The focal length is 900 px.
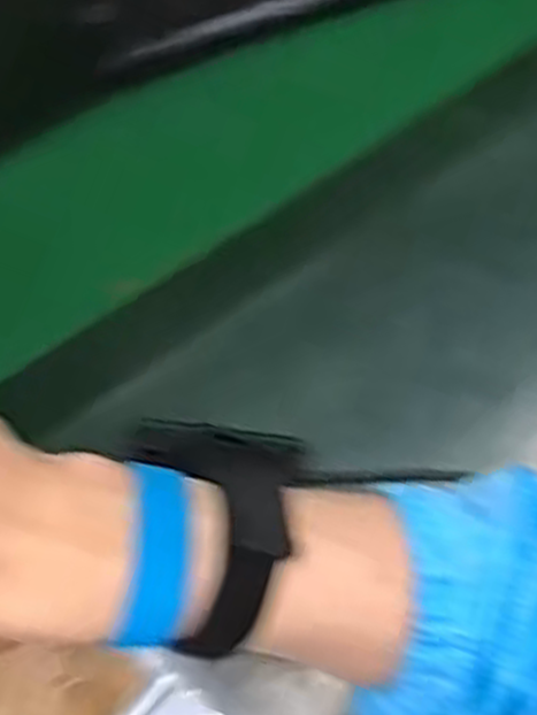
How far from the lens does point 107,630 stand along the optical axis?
0.287 metres

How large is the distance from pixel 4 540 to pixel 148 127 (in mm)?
352

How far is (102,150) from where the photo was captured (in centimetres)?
56.7

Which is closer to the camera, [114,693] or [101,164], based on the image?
[114,693]

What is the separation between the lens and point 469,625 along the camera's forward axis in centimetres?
31.5

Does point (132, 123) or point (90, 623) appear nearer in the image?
point (90, 623)

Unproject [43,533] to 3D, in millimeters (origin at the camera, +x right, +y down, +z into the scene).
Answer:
(-64, 49, 282)

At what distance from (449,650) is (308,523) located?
64 millimetres

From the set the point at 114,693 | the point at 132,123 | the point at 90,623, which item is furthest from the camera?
the point at 132,123

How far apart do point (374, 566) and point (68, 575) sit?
0.323 ft

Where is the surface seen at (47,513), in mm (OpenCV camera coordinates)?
(-64, 43, 283)

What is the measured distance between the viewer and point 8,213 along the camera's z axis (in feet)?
1.849

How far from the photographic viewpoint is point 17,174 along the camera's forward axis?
1.833ft

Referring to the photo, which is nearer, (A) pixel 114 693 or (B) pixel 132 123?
(A) pixel 114 693

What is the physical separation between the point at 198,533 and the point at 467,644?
9.8 cm

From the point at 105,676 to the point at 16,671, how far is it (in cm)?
3.8

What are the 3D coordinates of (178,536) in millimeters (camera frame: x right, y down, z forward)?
(-27, 53, 298)

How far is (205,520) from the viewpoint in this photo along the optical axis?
1.005 feet

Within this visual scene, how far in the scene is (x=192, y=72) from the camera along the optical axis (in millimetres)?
560

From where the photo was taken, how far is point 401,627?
1.052 ft

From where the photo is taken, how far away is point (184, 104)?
0.567 meters

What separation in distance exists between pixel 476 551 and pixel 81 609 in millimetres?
131

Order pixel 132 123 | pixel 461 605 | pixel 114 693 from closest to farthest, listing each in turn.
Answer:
1. pixel 461 605
2. pixel 114 693
3. pixel 132 123
